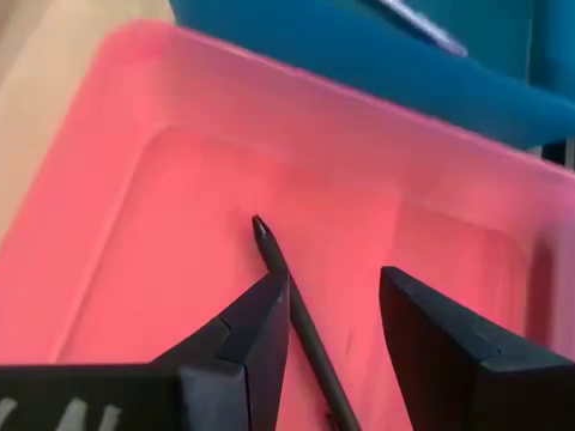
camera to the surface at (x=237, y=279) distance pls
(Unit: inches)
approximately 8.1 in
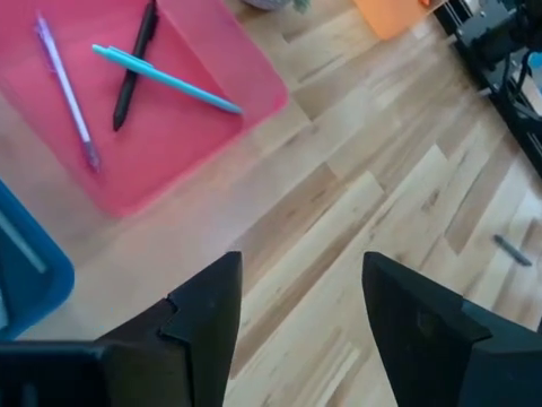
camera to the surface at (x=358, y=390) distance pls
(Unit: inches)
approximately 14.5 in
